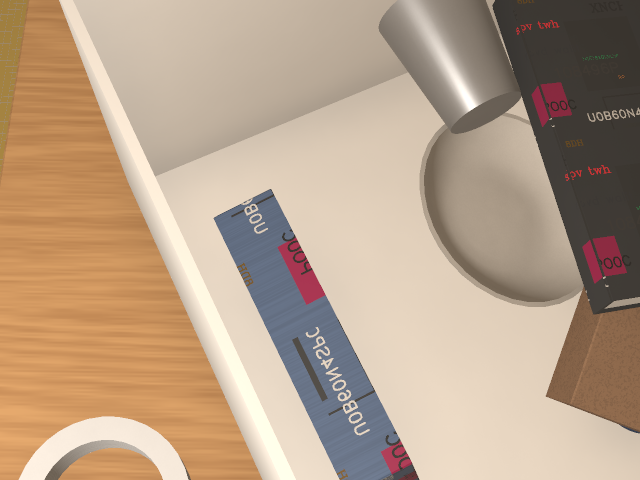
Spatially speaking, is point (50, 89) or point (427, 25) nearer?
point (427, 25)

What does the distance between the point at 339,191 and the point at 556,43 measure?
0.19m

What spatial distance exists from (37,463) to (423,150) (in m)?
0.33

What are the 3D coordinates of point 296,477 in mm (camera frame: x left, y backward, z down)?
(14, -599, 146)

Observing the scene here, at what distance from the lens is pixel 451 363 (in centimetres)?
62.9

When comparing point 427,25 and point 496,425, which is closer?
point 427,25

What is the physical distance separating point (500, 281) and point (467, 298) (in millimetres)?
70

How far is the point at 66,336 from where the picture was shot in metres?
0.64

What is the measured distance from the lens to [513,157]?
24.36 inches

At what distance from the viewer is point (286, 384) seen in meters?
0.62

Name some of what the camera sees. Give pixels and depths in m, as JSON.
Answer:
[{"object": "cup", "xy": [453, 58], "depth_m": 0.549}]

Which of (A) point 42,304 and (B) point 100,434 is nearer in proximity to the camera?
(B) point 100,434

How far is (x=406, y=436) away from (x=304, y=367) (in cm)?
11.6

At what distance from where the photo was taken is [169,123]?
0.63 m

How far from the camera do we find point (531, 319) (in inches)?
25.24

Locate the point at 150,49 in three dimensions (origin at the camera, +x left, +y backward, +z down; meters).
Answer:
(0.097, -0.553, -0.108)

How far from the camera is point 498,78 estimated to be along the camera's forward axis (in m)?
0.55

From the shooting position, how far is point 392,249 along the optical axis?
660 millimetres
